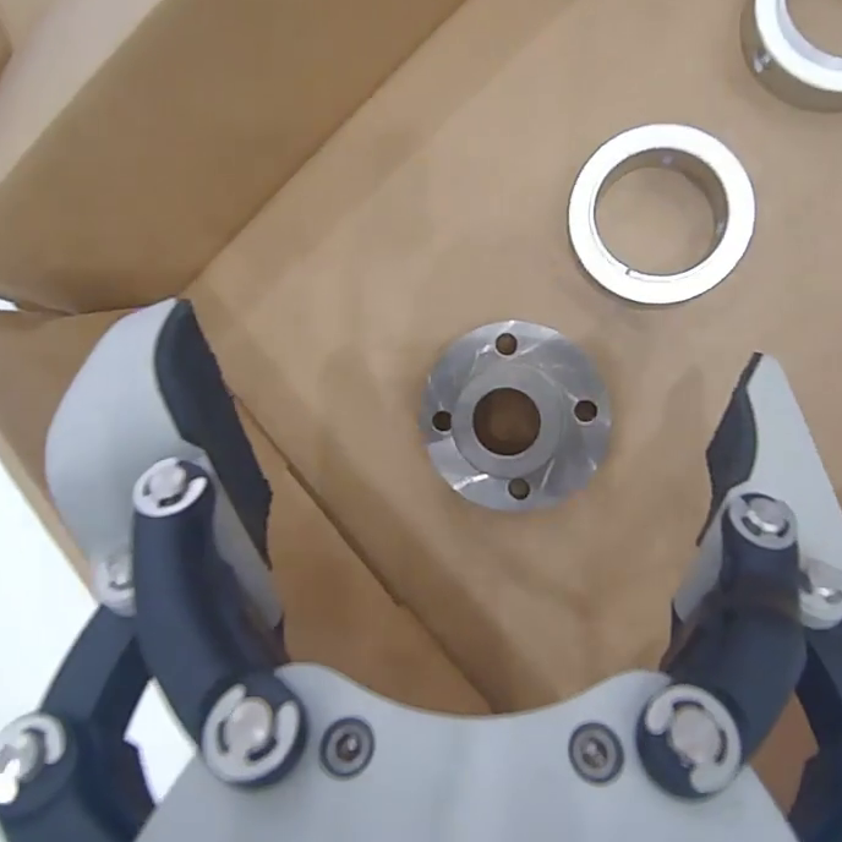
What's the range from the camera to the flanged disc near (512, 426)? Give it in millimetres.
The flanged disc near (512, 426) sits about 175 millimetres away.

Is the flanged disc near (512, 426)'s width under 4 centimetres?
No.

